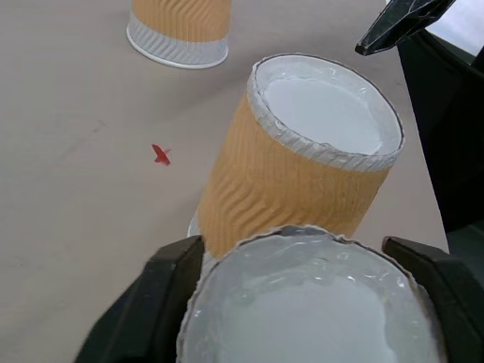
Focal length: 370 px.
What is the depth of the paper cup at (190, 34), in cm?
24.8
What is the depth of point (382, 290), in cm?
7.6
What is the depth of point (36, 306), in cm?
13.0
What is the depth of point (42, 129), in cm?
18.0
